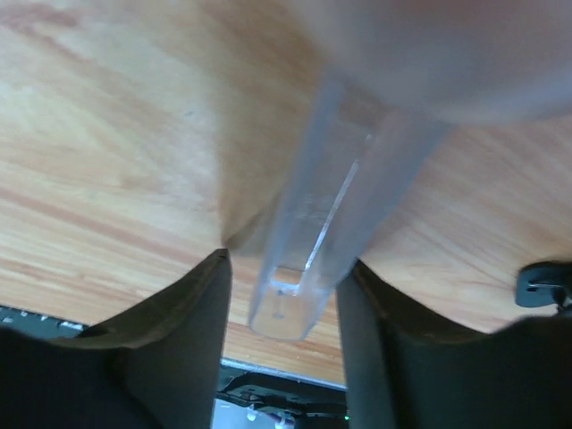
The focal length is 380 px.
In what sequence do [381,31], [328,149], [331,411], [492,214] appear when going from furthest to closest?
1. [331,411]
2. [492,214]
3. [328,149]
4. [381,31]

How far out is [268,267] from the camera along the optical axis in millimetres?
158

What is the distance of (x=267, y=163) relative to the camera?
110 mm

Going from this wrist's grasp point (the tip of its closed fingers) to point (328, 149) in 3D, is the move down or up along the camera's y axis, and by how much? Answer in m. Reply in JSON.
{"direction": "up", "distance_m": 0.034}

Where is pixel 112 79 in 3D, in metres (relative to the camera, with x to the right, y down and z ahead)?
(-0.041, -0.032, 0.090)

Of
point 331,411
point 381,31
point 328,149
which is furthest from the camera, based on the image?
point 331,411

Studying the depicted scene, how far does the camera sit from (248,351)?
261 mm

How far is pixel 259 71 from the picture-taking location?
0.086m

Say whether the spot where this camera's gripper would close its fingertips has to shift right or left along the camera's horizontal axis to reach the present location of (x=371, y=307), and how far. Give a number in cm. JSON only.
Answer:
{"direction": "right", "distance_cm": 2.8}

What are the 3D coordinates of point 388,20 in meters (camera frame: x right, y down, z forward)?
(0.019, -0.037, 0.073)

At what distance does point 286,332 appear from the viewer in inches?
8.62

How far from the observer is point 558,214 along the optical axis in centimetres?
12.1

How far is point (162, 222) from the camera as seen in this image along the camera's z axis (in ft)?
0.456

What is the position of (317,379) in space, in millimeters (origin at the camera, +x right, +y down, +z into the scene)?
(25, 133, 309)

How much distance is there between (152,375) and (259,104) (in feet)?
0.209

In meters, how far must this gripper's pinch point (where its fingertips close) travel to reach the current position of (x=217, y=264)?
0.029

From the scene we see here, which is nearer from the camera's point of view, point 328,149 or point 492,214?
point 328,149

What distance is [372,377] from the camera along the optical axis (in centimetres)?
8.1

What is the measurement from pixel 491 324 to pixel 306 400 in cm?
18.9

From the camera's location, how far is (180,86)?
0.091 meters

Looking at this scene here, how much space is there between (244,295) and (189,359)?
0.101 meters

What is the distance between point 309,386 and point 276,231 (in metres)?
0.227

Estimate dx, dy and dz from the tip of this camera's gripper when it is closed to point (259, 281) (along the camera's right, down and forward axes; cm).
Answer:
(-0.4, 1.3, 2.2)

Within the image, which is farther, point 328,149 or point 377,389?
point 328,149

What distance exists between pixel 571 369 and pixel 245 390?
329 mm

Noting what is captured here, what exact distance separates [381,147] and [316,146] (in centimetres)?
1.7
